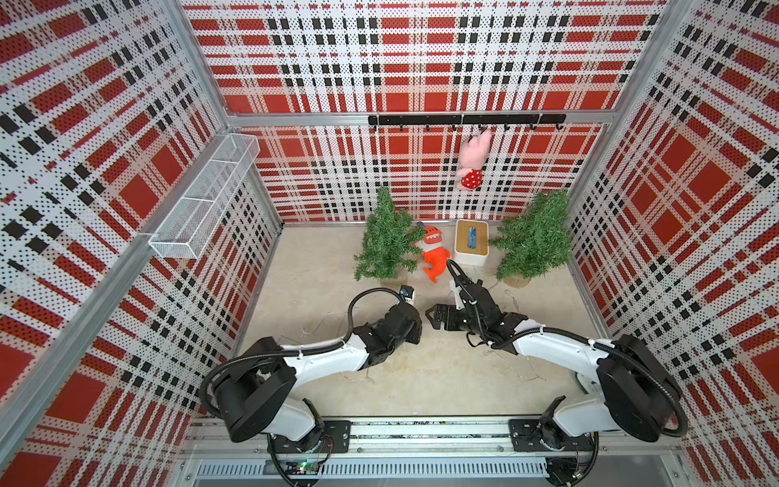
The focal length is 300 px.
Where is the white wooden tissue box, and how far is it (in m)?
(472, 247), 1.089 m
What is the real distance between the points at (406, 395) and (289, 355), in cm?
45.4
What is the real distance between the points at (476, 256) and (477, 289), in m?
0.399
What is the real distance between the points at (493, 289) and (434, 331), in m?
0.269
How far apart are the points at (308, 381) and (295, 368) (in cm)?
5.1
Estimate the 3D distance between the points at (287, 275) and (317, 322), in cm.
23.0
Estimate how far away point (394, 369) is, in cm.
85.2
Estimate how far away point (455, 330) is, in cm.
77.2
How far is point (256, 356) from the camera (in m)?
0.437
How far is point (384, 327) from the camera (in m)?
0.663
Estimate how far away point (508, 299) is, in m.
1.004
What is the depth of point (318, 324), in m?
0.955
